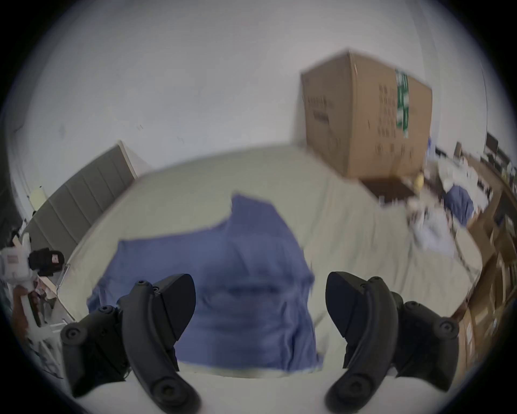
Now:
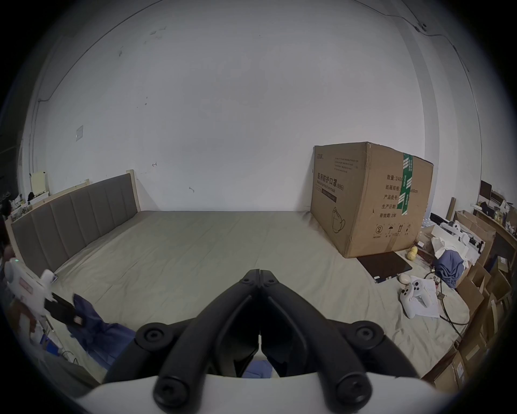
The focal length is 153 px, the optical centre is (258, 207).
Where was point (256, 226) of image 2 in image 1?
[249, 159]
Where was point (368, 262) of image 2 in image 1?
[371, 183]
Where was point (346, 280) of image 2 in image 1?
[347, 200]
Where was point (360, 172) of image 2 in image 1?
[347, 84]
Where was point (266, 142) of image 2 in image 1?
[247, 76]
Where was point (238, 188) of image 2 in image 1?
[227, 127]
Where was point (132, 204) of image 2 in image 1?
[127, 172]
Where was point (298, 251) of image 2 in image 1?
[293, 175]
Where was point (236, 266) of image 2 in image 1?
[228, 196]
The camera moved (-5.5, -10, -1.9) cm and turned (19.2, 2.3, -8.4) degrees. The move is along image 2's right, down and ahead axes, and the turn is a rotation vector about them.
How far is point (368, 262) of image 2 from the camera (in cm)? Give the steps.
Same point in image 1: (371, 183)
Lens distortion: too large to triangulate
Depth by eye ≈ 53.9 cm
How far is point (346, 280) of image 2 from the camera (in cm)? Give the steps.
Same point in image 1: (347, 200)
Lens distortion: too large to triangulate
Depth by eye ≈ 46.1 cm
